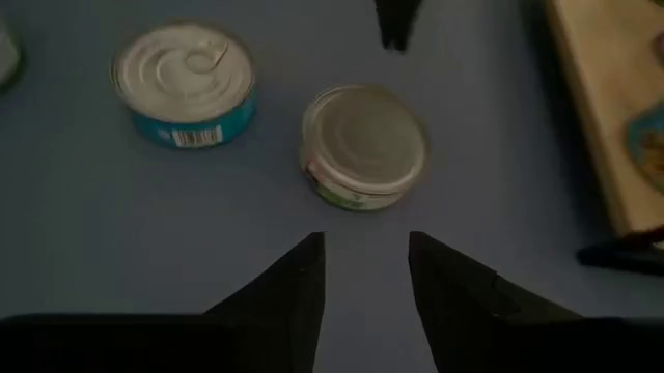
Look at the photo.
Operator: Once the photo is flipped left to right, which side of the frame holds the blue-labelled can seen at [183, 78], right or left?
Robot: Right
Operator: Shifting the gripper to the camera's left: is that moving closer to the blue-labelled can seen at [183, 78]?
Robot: Yes
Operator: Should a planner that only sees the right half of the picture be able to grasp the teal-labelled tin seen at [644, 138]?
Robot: Yes
